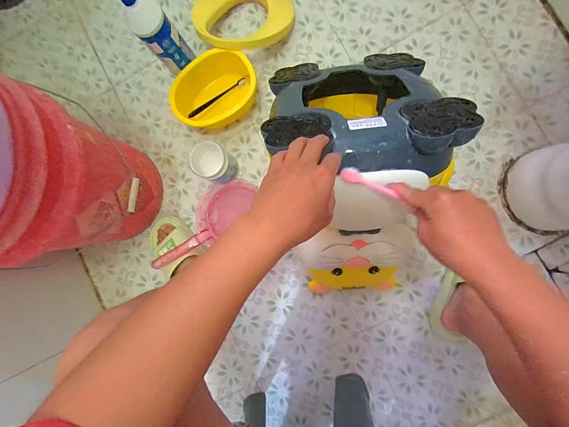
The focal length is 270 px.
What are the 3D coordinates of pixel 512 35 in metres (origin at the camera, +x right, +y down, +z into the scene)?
(0.560, -0.438, 0.654)

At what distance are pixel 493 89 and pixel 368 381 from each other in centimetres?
77.3

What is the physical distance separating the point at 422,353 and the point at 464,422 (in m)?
0.186

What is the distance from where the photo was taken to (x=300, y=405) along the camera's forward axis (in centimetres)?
67.0

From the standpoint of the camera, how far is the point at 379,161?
356mm

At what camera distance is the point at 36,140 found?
1.219ft

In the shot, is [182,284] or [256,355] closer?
[182,284]

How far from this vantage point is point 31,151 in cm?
36.2

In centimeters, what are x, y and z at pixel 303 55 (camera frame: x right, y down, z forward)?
(4.9, -41.6, 69.9)

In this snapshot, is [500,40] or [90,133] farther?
[500,40]

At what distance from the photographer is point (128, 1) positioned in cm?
47.7

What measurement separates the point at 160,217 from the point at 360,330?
0.588 m

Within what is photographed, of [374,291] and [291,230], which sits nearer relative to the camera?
[291,230]

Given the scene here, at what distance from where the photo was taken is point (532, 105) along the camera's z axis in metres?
0.634

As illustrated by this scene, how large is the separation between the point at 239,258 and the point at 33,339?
0.696 metres

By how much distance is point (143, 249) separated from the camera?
72.6cm

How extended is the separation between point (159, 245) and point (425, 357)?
0.707 metres

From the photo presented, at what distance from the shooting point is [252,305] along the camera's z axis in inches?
27.09

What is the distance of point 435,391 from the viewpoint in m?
0.641

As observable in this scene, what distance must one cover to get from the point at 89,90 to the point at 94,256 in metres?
0.461

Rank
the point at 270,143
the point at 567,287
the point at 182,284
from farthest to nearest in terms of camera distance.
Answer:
the point at 567,287 > the point at 270,143 > the point at 182,284

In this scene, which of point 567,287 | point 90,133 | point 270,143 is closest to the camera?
point 270,143

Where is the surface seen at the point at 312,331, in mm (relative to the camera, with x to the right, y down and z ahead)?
(71, 296, 671)
